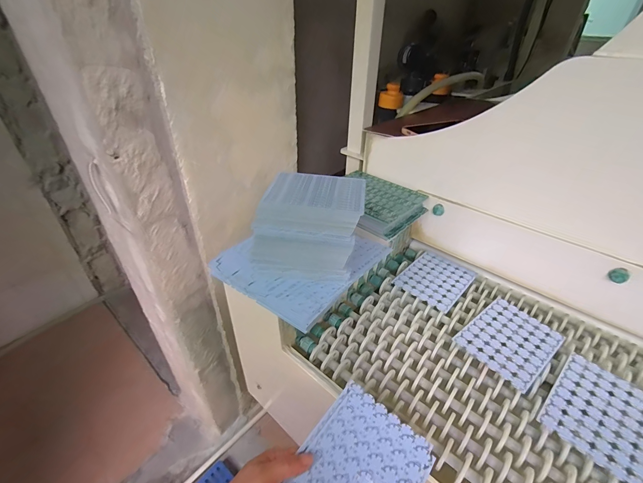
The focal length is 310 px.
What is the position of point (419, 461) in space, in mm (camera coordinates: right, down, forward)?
(108, 243, 340)

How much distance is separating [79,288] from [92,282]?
67 mm

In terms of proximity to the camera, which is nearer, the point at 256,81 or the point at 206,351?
the point at 256,81

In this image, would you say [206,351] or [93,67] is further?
[206,351]

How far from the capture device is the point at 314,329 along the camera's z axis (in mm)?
541

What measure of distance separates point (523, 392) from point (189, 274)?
0.719 meters

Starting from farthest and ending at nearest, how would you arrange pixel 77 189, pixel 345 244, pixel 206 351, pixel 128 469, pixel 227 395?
pixel 77 189
pixel 128 469
pixel 227 395
pixel 206 351
pixel 345 244

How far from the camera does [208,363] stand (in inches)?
38.35

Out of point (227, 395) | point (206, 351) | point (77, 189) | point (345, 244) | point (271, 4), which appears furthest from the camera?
point (77, 189)

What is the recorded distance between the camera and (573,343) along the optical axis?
52.0cm

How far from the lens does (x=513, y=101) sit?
1.613 feet

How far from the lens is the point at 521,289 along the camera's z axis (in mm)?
627

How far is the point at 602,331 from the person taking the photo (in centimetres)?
54.0

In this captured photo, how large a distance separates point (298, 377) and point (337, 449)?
3.430 ft

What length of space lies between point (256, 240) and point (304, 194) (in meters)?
0.091

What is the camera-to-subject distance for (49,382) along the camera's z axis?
4.837 feet

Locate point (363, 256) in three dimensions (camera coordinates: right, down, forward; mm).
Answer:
(68, 24, 492)

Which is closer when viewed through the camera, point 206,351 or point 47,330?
point 206,351

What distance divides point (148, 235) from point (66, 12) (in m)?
0.380

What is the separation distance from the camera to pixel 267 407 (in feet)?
4.182

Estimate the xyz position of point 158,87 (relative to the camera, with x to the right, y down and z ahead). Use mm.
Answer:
(-298, -280, 560)

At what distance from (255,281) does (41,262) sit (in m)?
1.723

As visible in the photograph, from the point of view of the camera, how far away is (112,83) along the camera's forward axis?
508 millimetres
